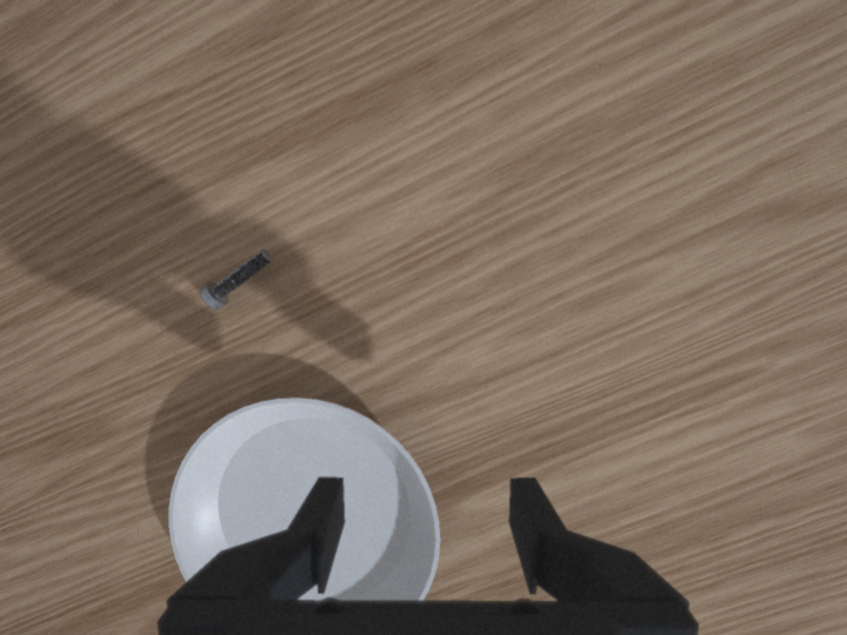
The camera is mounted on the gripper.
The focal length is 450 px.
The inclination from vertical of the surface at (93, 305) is 90°.
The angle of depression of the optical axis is 82°.
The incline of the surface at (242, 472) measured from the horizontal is 0°.
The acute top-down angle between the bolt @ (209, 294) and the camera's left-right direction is 36°.
